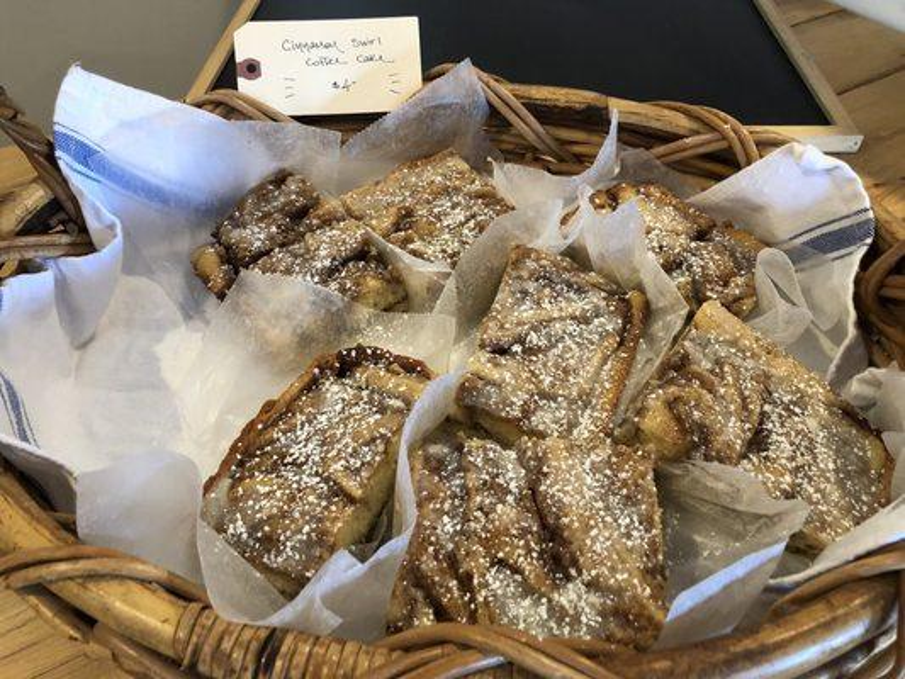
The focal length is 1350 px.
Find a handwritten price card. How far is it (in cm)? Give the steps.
Pixel: (330, 65)
Endpoints: (236, 65), (420, 63)
Size in pixels = sqrt((420 - 236)**2 + (65 - 63)**2) = 184 px
Actual size ~ 12.0 cm
Depth = focal length * actual size / size in pixels = 1350 * 12.0 / 184 = 88.0 cm
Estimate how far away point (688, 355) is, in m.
0.736
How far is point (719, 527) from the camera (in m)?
0.698
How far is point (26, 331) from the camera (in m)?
0.748
